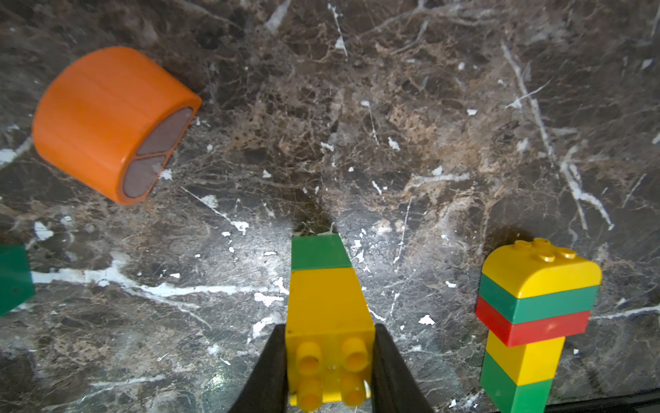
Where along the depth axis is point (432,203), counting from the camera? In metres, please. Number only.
0.158
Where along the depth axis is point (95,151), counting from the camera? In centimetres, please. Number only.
8.9
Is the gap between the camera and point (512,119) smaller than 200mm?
yes
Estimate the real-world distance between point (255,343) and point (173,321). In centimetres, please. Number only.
5.7
